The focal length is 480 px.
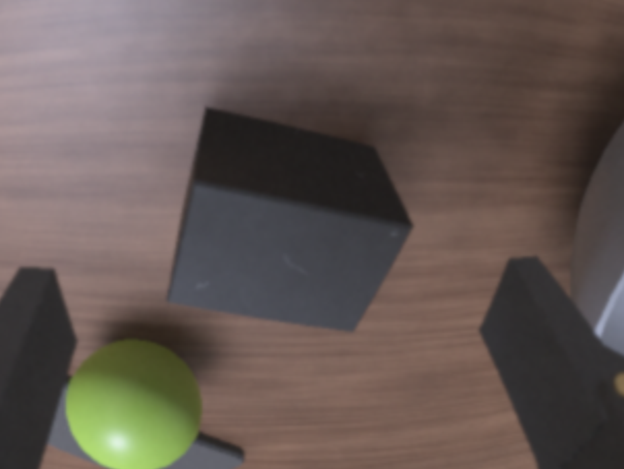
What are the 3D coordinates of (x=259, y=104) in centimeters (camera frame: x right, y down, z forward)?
(-1.5, -3.8, 13.5)

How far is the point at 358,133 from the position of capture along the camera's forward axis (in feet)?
0.475

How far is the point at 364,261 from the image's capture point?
119 millimetres

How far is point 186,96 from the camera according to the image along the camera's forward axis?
0.130m

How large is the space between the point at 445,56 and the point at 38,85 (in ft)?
0.401

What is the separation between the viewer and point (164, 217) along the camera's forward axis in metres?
0.155

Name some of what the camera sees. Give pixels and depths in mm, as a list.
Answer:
- ball [135,405]: 152 mm
- block [286,224]: 109 mm

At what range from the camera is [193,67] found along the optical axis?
125 mm

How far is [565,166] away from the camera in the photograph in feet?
0.537

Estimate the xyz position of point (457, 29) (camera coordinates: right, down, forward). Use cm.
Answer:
(4.5, -5.8, 12.8)

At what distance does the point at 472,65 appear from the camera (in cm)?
13.5

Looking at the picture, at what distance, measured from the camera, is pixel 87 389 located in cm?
15.4
